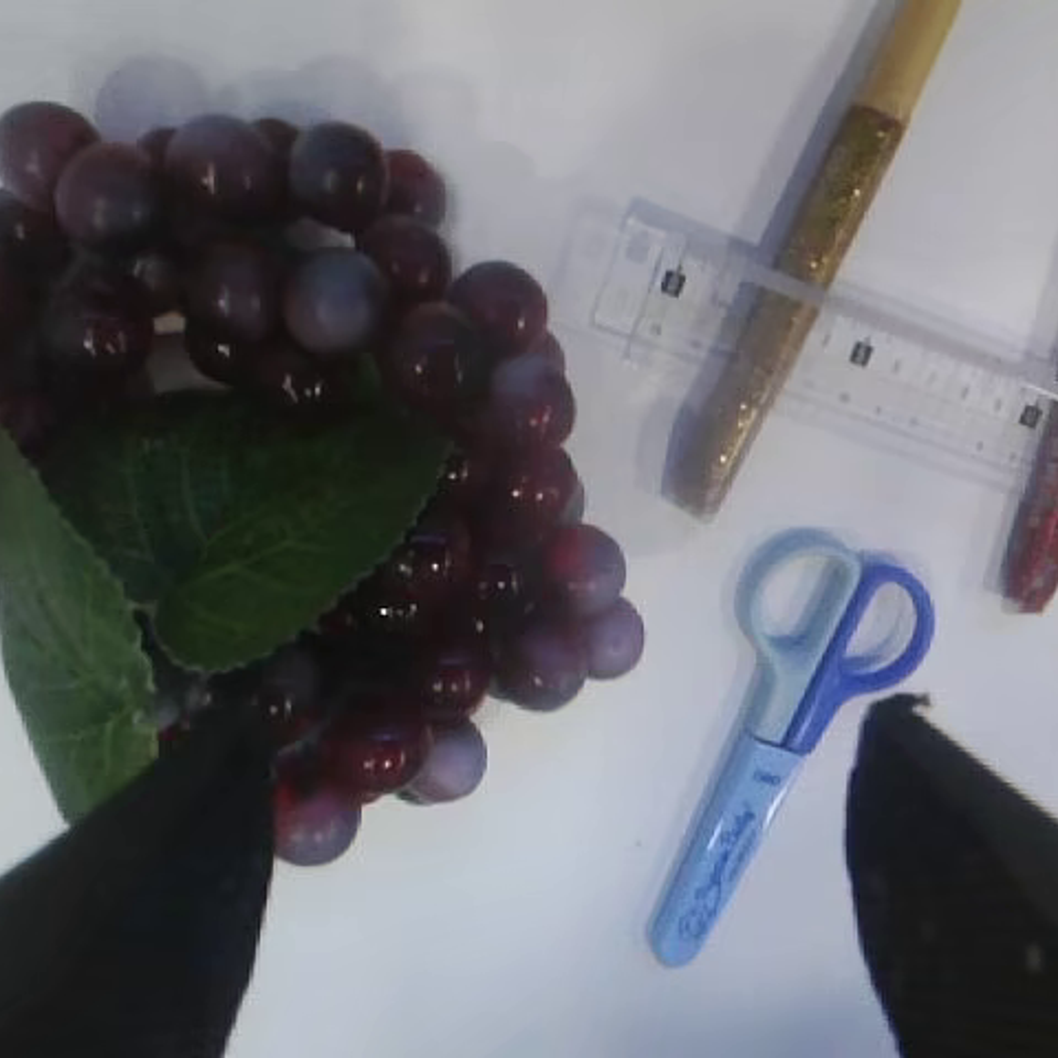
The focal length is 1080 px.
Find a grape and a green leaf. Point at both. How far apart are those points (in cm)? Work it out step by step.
Grape: at (40, 137), depth ≈ 18.7 cm
Green leaf: at (353, 483), depth ≈ 18.5 cm
Offset across the image ≈ 7.9 cm
Depth offset = 18.7 − 18.5 = 0.2 cm
Total distance = √(offset across the image² + depth offset²) = √(7.9² + 0.2²) = 7.9 cm
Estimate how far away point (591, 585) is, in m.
0.210
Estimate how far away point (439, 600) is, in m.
0.195
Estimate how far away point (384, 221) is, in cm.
19.5
